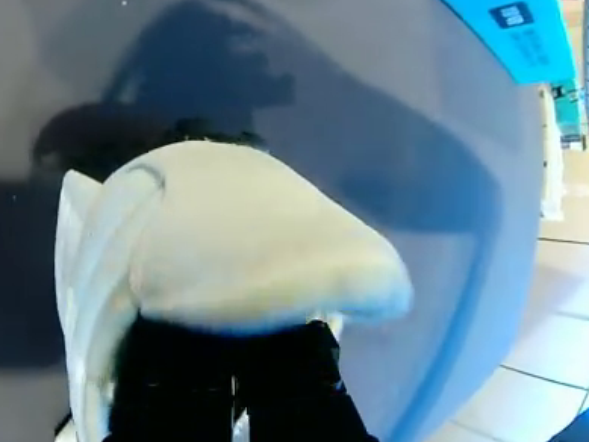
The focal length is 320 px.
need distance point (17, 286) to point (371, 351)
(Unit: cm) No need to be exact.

That's roughly 26 centimeters.

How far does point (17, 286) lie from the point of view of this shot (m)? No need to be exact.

It's 0.10 meters away.

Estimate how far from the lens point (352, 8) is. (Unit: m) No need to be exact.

0.20 meters or so.

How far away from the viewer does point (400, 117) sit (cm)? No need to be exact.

That's 24 centimeters.

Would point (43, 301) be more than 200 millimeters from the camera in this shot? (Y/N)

N

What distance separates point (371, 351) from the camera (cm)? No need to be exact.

That's 26 centimeters.

